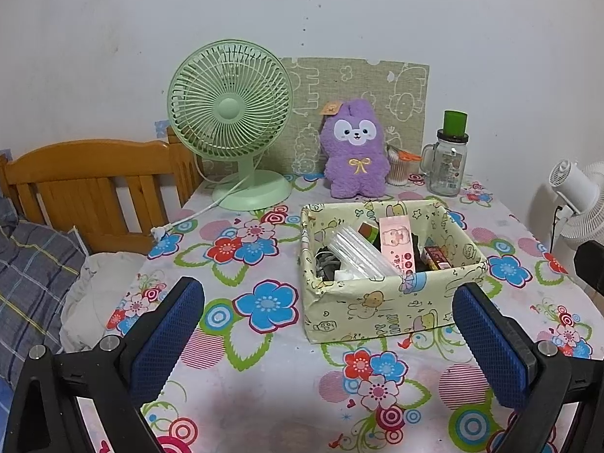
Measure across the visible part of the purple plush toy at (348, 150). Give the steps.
Actual span ≈ 13.3 cm
Endpoints: (325, 154), (386, 145)
Apparent span = sqrt((386 - 325)^2 + (154 - 145)^2) = 62 px
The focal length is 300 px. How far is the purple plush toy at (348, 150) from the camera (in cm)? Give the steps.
Depth = focal length * actual span / apparent span = 300 * 13.3 / 62 = 64.4 cm
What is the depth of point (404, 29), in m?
0.612
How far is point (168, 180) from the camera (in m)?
0.727
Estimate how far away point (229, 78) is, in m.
0.438
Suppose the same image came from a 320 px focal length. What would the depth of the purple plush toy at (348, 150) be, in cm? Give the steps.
Depth = focal length * actual span / apparent span = 320 * 13.3 / 62 = 68.6 cm
